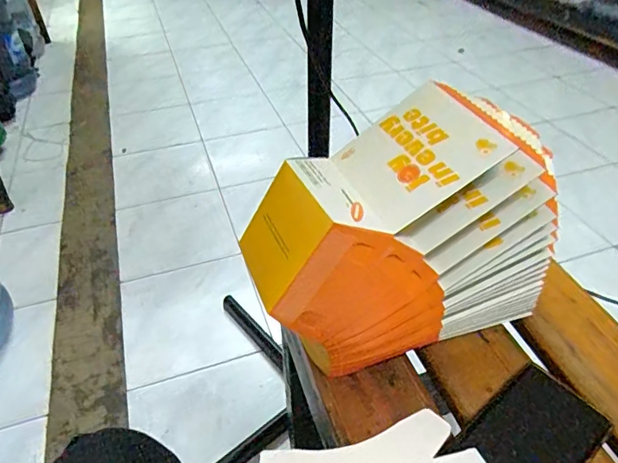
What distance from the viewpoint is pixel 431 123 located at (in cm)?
37.2

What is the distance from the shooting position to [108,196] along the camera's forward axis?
1.403m

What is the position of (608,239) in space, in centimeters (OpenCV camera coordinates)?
(79.6, 2.0, 124.0)

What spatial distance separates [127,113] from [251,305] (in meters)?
0.945

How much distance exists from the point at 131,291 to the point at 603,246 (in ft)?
3.899

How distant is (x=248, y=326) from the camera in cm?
100.7

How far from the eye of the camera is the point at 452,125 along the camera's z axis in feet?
1.176

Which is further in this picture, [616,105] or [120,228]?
[616,105]

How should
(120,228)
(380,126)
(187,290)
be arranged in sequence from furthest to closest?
(120,228), (187,290), (380,126)

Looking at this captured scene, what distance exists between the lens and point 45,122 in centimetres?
169.3

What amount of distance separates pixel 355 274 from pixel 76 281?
98.5 centimetres

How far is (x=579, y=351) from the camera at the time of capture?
43.8 cm

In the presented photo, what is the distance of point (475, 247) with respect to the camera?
14.79 inches

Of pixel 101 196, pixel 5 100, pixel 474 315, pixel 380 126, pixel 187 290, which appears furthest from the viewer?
pixel 5 100

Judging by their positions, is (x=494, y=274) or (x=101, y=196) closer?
(x=494, y=274)

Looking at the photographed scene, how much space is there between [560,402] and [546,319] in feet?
0.318

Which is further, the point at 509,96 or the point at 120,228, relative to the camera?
the point at 509,96

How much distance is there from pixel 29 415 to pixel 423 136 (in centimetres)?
89.9

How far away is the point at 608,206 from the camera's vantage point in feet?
4.440

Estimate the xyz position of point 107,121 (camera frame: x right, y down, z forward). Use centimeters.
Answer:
(-68.5, -37.6, 159.1)

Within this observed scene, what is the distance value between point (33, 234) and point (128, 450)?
1.144m

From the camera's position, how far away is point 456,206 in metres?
0.362

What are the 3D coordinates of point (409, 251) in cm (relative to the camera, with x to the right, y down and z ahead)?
(7.4, 1.5, 34.5)
